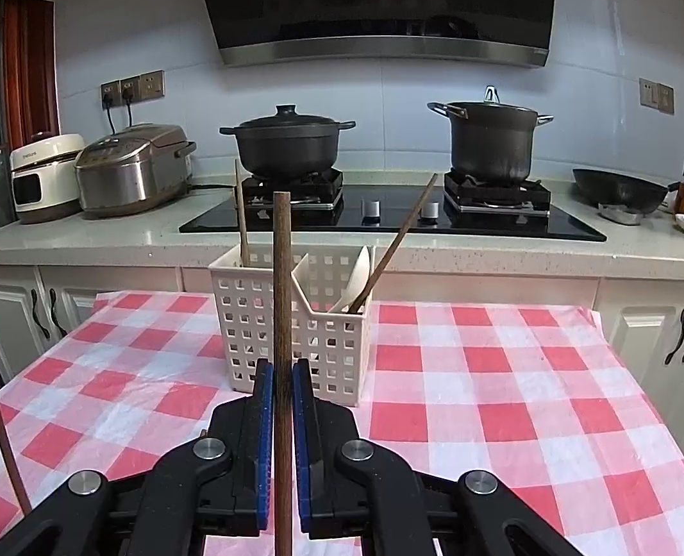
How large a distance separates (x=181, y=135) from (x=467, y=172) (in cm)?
74.2

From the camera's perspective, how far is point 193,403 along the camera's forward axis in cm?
39.0

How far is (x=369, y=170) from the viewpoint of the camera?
1.119 metres

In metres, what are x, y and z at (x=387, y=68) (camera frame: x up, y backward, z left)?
(0.590, -1.015, -0.148)

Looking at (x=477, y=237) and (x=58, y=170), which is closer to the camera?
(x=477, y=237)

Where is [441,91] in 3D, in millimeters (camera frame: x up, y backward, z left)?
(528, -1026, -301)

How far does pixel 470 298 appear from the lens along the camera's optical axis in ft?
2.004

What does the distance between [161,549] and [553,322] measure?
2.017 feet

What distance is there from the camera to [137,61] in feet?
3.398

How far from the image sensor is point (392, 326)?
55.4 centimetres

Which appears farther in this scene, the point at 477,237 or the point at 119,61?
the point at 119,61

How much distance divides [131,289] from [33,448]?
42.8cm

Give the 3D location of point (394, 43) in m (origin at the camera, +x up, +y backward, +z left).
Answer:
(0.607, -0.901, -0.158)

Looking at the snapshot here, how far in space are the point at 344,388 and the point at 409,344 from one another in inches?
5.92

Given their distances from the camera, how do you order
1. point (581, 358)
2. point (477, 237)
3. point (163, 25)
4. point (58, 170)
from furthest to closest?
point (163, 25) > point (58, 170) > point (477, 237) > point (581, 358)

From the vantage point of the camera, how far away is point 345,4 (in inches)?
32.26

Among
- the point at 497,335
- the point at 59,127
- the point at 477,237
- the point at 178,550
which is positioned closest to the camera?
the point at 178,550

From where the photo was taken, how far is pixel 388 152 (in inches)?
43.71

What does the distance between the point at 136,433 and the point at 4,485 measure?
0.512 ft

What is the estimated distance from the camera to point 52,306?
710 millimetres

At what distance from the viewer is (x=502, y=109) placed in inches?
27.39

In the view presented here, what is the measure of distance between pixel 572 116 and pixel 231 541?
1.302 metres

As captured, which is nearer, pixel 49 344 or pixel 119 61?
pixel 49 344
